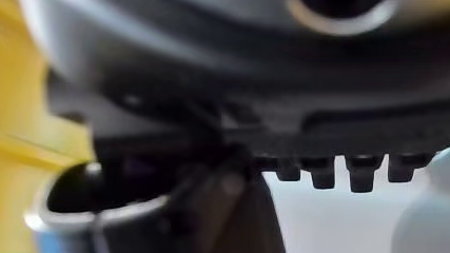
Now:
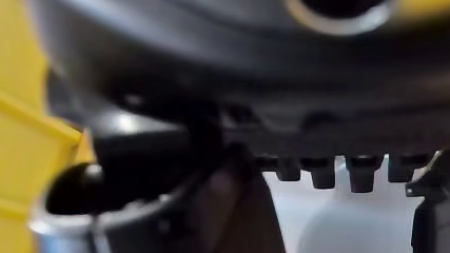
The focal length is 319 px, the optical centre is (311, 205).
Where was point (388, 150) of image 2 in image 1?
on the gripper
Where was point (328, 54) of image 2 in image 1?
on the gripper
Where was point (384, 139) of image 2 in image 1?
on the gripper
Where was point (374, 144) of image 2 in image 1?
on the gripper
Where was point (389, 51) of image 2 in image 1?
on the gripper
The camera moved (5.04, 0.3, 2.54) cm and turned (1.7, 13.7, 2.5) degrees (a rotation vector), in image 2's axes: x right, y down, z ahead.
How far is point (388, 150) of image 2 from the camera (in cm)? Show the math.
Match in image 1: it moves with the camera, so can't triangulate
Depth ~ 7.7 cm
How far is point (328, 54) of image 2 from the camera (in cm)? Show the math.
Match in image 1: it moves with the camera, so can't triangulate
Depth ~ 5.5 cm
